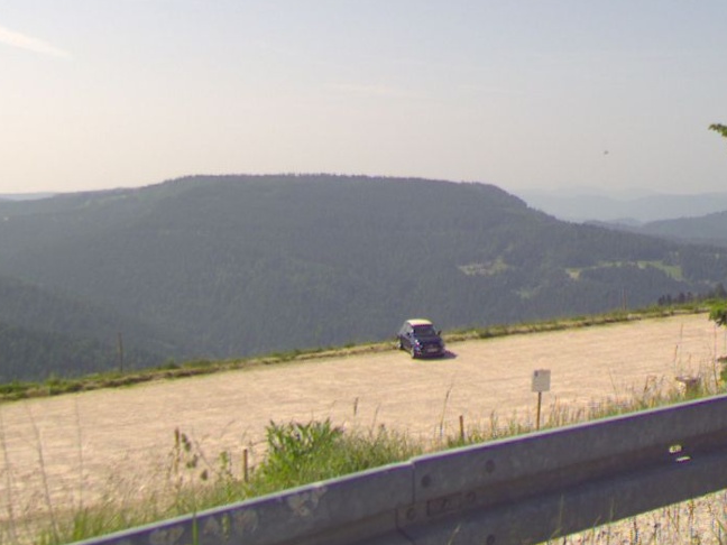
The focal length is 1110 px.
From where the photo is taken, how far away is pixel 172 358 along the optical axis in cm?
5208

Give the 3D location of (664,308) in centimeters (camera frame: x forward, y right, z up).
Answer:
(6536, 1799, -213)

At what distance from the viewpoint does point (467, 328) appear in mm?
60170

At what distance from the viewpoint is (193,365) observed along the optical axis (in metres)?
52.3

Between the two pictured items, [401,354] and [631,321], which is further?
[631,321]

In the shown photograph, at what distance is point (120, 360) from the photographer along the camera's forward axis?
51086 mm

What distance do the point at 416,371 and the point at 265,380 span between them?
21.9 ft

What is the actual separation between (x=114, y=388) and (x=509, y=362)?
692 inches

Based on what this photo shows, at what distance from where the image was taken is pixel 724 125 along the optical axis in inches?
636

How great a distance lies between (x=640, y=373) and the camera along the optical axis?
48699 mm

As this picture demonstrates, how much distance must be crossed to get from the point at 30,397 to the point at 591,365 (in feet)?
79.5

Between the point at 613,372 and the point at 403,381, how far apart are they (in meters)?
9.32

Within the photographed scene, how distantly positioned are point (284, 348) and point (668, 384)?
18918 millimetres

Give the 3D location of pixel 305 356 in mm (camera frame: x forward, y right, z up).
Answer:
(54444, -2646, -3787)

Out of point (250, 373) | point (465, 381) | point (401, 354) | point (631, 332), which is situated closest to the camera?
point (465, 381)

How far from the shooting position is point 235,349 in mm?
53842

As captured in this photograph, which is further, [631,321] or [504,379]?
[631,321]

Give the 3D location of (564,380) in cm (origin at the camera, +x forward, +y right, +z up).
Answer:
(4777, 874, -446)

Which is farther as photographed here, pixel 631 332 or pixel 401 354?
pixel 631 332

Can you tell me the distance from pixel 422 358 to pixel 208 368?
32.7 ft

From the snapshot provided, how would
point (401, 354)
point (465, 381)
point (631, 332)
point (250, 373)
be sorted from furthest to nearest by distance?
point (631, 332)
point (401, 354)
point (250, 373)
point (465, 381)

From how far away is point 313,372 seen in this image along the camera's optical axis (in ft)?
168

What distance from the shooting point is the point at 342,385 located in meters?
48.2
